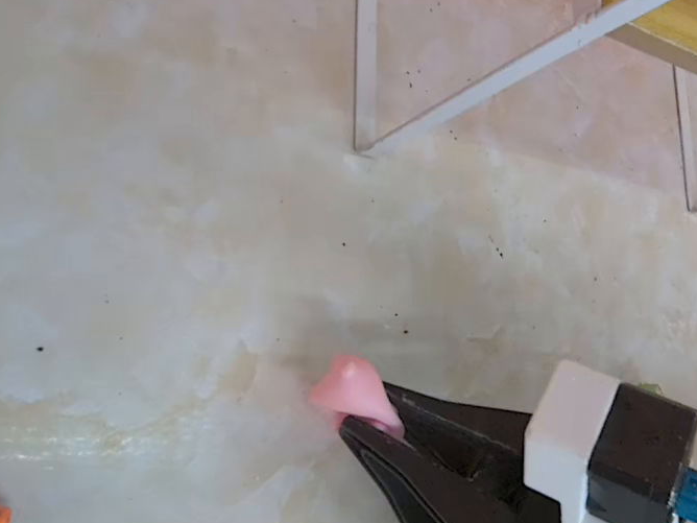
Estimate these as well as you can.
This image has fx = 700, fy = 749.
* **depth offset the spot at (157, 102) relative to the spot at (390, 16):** -6.7 centimetres.
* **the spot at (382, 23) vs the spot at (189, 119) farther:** The spot at (382, 23).
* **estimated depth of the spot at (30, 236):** 28.6 centimetres.
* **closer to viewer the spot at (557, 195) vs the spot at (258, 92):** The spot at (258, 92).
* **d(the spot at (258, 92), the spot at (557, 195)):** 19.7 centimetres.
